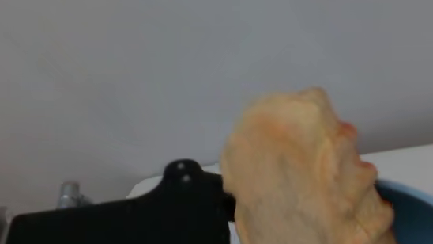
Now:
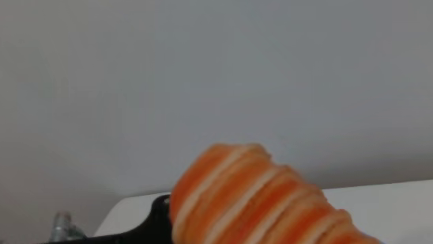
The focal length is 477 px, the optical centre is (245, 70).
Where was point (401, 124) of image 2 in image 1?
[432, 85]
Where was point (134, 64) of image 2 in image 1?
[146, 33]
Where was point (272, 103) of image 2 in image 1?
[292, 68]
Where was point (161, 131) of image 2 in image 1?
[177, 104]
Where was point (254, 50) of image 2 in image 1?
[272, 10]
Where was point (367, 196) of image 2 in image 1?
[396, 162]
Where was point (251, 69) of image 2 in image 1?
[269, 32]
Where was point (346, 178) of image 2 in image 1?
[372, 146]
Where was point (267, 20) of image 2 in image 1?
out of view
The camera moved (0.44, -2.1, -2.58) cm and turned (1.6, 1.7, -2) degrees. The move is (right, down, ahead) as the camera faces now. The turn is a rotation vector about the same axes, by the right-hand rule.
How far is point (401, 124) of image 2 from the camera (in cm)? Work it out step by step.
Match in image 1: (432, 85)
Lens distortion: small
Corrected for the turn = (432, 85) rotated by (-1.6, -1.7, 2) degrees = (415, 104)
Parallax in y = 104 − 124 = -20 px
Pixels from centre = 104 − 70 = 34 px
Depth = (focal length × move down − pixels from centre × move ahead) / parallax = (477 × (-2.1) − 34 × (-2.58)) / (-20) = (-1001.7 − (-87.72)) / (-20) = -913.98 / (-20) = 45.7 cm
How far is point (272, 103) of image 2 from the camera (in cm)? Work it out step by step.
Match in image 1: (292, 68)
Lens distortion: small
Corrected for the turn = (292, 68) rotated by (-1.6, -1.7, 2) degrees = (278, 83)
Parallax in y = 83 − 103 = -20 px
Pixels from centre = 83 − 70 = 13 px
Depth = (focal length × move down − pixels from centre × move ahead) / parallax = (477 × (-2.1) − 13 × (-2.58)) / (-20) = (-1001.7 − (-33.54)) / (-20) = -968.16 / (-20) = 48.4 cm
